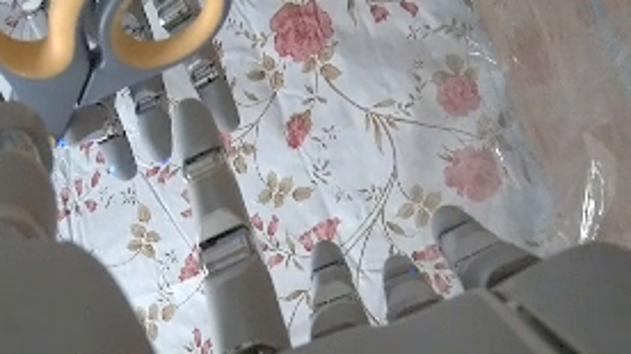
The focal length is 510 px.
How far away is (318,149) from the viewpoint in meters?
0.657

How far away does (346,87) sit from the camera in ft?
2.167

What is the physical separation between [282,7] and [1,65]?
0.562m

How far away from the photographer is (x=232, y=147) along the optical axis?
681 millimetres

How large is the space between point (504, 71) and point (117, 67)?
0.479m

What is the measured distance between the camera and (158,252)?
684mm

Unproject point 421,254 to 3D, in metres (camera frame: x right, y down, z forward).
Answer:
(0.120, 0.085, 0.610)

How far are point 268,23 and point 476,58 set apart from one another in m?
0.268

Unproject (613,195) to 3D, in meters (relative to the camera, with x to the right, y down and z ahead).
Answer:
(0.207, 0.013, 0.388)

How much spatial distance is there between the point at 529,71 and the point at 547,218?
175mm

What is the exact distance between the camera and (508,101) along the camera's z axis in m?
0.608

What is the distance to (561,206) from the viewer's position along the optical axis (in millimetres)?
534

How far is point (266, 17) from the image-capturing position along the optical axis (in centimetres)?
70.3

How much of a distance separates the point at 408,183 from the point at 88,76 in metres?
0.479

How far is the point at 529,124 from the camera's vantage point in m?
0.548

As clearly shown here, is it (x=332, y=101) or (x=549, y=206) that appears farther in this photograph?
(x=332, y=101)

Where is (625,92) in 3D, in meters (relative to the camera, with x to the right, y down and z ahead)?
(0.176, -0.044, 0.322)

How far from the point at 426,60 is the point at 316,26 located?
14.7cm

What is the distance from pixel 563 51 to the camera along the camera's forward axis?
0.394 meters
